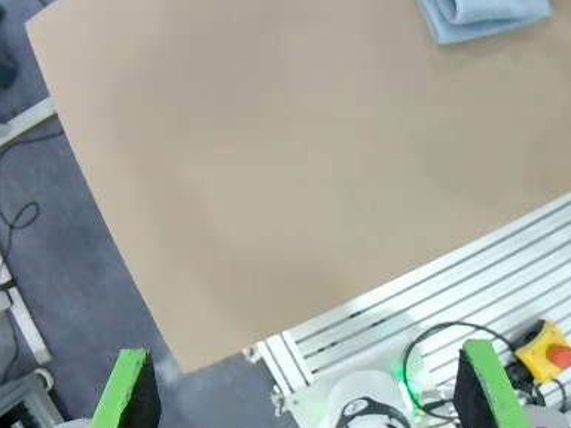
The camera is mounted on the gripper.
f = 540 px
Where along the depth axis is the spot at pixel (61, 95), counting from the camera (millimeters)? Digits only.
754
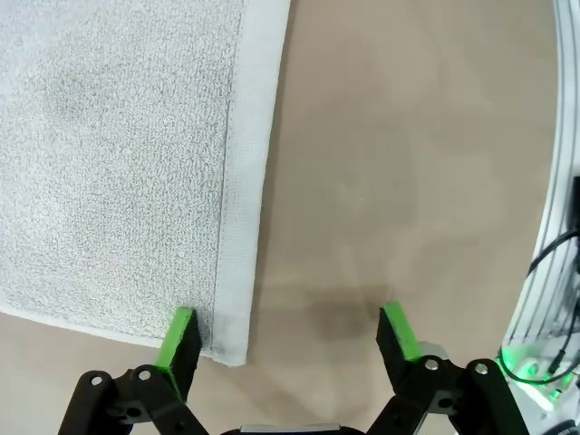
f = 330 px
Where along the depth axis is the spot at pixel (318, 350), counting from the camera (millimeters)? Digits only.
155
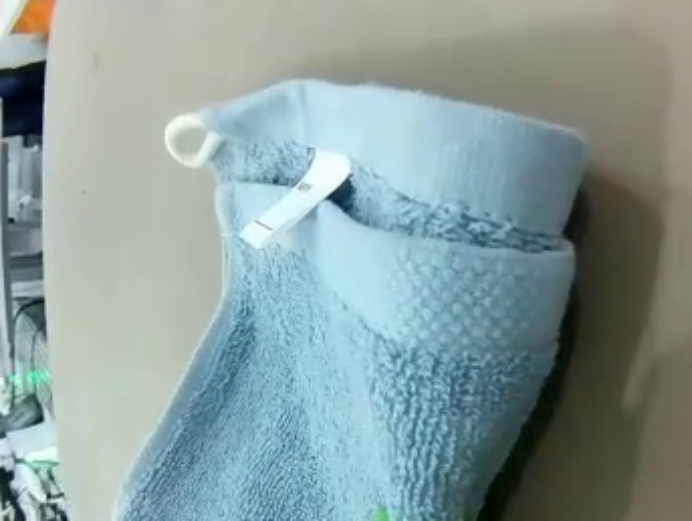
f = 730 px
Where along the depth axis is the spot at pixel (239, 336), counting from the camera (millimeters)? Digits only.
238
